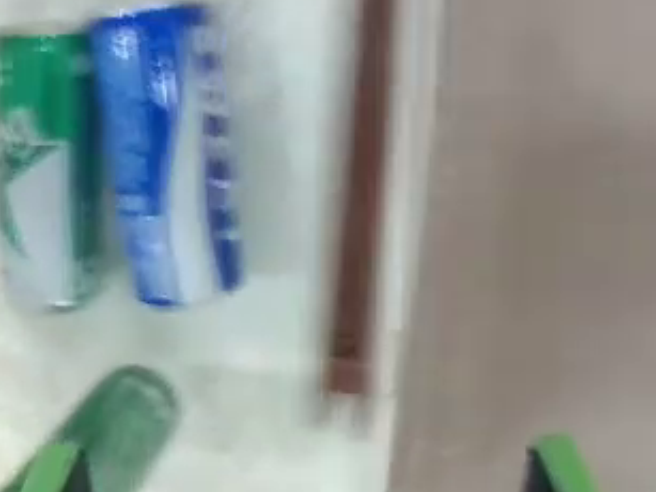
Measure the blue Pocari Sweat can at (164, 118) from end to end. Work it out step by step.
Actual size ≈ 12.5 cm
Edges: (151, 8), (187, 305)
Size in the image = √((187 − 151)² + (305 − 8)²) = 299 px
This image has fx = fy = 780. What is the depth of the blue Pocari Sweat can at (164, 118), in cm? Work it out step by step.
Depth = focal length × actual size / size in the image = 780 × 12.5 / 299 = 32.6 cm
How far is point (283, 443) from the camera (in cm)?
40.1
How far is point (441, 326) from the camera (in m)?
0.365
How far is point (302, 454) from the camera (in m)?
0.399
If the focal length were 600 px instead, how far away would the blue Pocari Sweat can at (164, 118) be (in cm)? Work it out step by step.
Depth = focal length × actual size / size in the image = 600 × 12.5 / 299 = 25.1 cm
